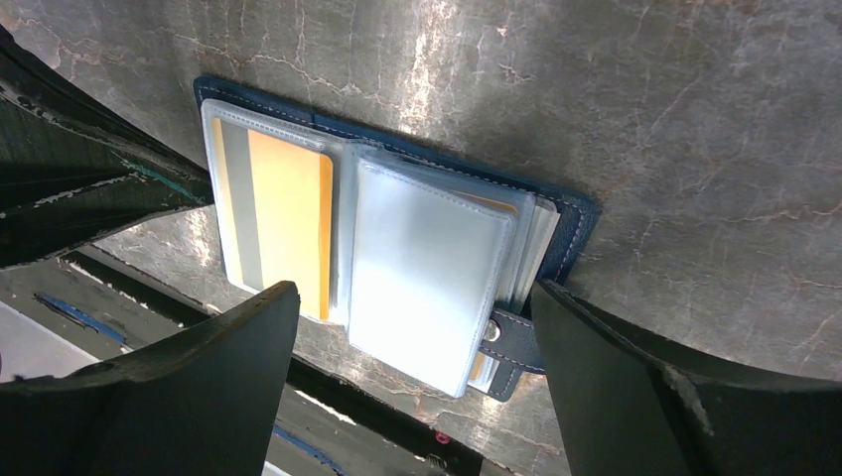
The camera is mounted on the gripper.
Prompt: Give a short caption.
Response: An open blue card holder between dark gripper fingers on a grey surface.

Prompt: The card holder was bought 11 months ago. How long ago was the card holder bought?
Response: 11 months ago

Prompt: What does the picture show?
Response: An open dark blue card holder with clear plastic sleeves and a yellowish card lies on a cracked-looking grey surface, with dark gripper fingers at the photo's edge.

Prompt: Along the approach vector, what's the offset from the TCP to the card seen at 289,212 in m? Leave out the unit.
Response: 0.034

